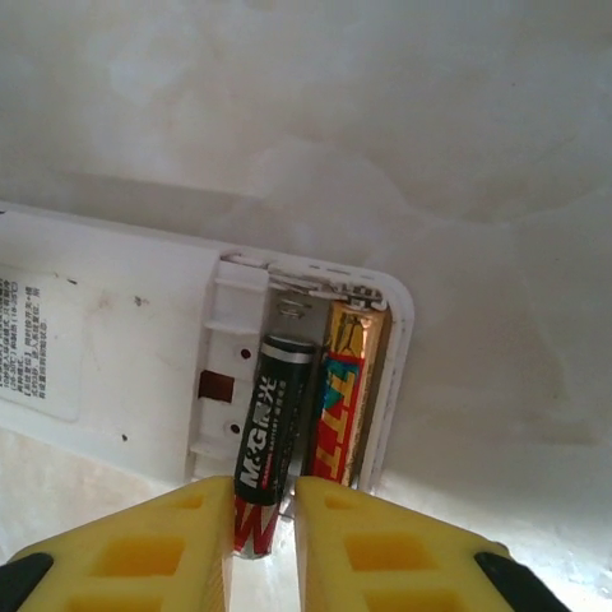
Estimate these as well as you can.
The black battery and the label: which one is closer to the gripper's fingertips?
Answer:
the black battery
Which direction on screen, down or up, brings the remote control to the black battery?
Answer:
down
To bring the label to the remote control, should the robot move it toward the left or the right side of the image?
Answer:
right
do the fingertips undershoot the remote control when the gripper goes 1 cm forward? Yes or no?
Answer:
yes
